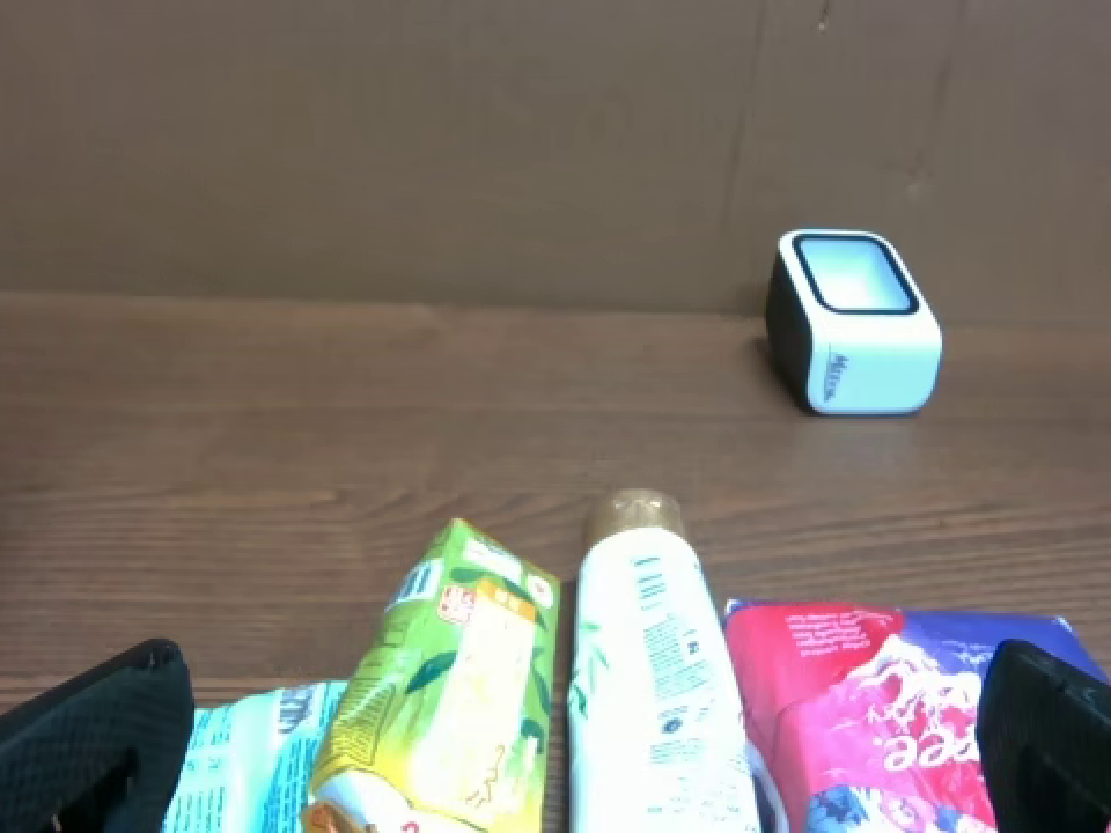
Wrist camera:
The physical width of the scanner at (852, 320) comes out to 11 cm.
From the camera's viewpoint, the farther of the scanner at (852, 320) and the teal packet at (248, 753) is the scanner.
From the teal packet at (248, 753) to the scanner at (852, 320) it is 41 cm.
